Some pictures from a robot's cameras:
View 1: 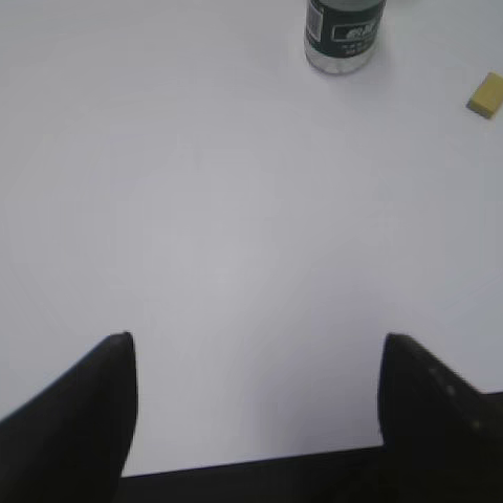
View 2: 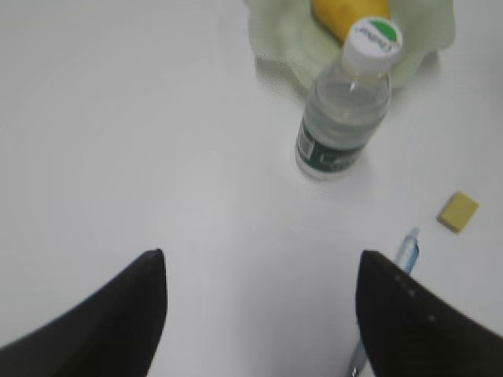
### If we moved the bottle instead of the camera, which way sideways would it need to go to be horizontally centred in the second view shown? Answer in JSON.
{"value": "left"}

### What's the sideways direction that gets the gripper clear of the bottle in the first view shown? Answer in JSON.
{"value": "left"}

